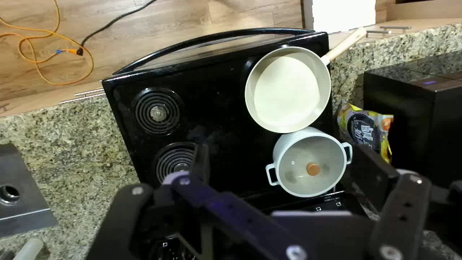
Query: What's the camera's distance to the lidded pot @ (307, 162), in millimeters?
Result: Looks like 1010 mm.
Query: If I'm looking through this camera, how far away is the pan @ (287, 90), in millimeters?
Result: Roughly 952 mm from the viewpoint.
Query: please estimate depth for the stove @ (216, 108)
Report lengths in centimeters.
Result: Somewhere near 91.1 cm.
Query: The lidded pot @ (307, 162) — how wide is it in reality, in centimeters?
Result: About 25.9 cm.
